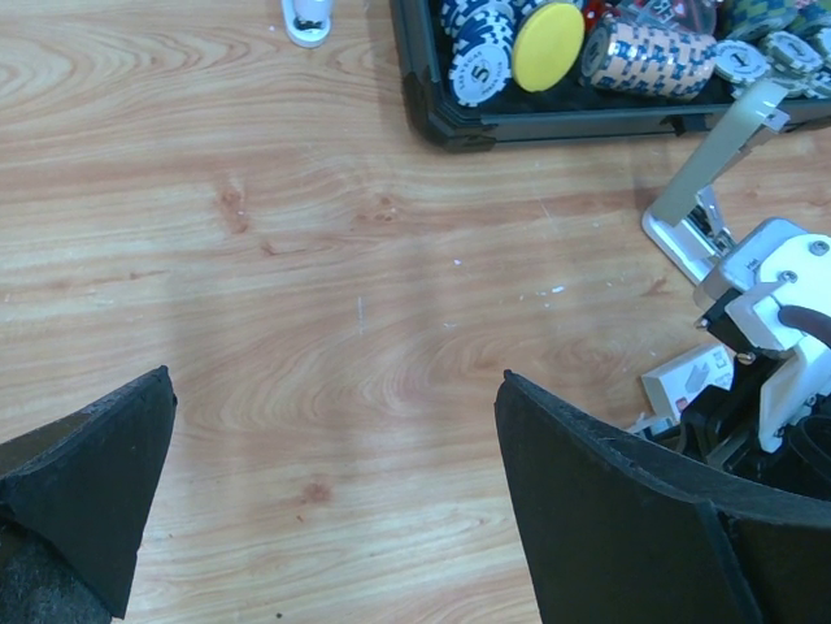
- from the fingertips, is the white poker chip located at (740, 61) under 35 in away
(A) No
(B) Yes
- (B) Yes
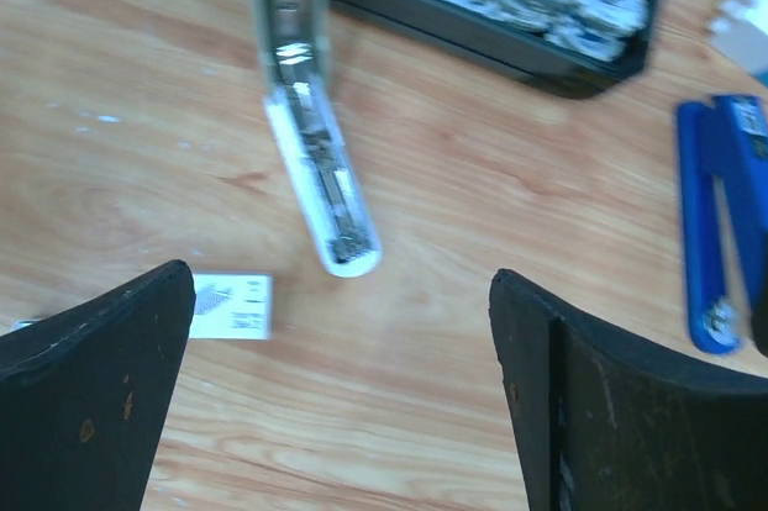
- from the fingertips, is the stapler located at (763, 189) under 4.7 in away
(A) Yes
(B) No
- (B) No
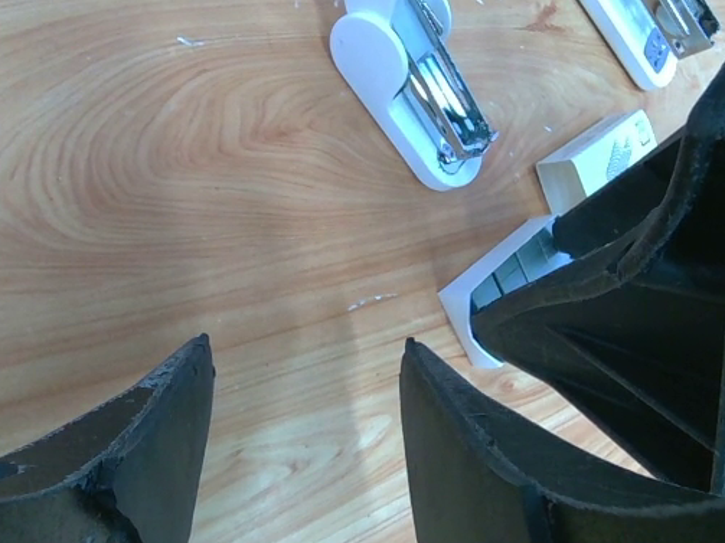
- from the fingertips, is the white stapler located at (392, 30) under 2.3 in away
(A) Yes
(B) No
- (B) No
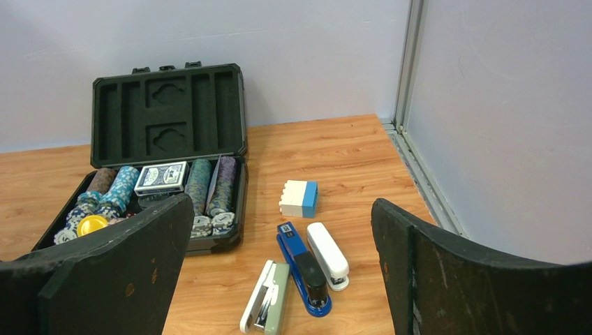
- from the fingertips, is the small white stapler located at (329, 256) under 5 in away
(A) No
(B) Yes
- (A) No
